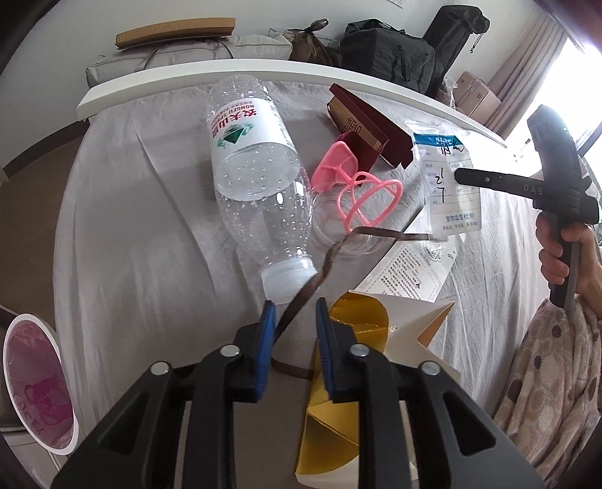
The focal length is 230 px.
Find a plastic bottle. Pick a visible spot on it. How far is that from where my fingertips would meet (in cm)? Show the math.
Where the fingertips would meet: at (297, 312), depth ≈ 13.1 cm
Plastic bottle: at (260, 177), depth ≈ 13.0 cm
Forward = object depth − fingertip depth = 13.0 − 13.1 = -0.1 cm
Right of the fingertips ≈ -2.2 cm
Down from the fingertips ≈ -7.9 cm
Distance = √(forward² + right² + down²) = √((-0.1)² + (-2.2)² + (-7.9)²) = 8.2 cm
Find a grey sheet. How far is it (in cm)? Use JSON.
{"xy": [153, 281], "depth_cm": 13.4}
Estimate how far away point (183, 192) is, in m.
0.167
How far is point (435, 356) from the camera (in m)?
0.123
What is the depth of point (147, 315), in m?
0.123
